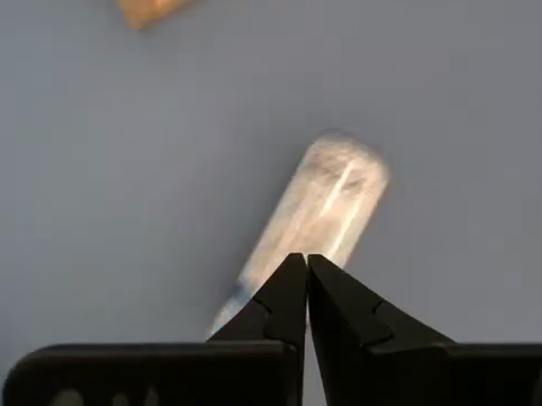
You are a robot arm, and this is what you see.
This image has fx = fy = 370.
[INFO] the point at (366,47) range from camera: 26.5 cm
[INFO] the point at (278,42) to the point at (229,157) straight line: 8.6 cm
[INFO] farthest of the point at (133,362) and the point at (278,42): the point at (278,42)
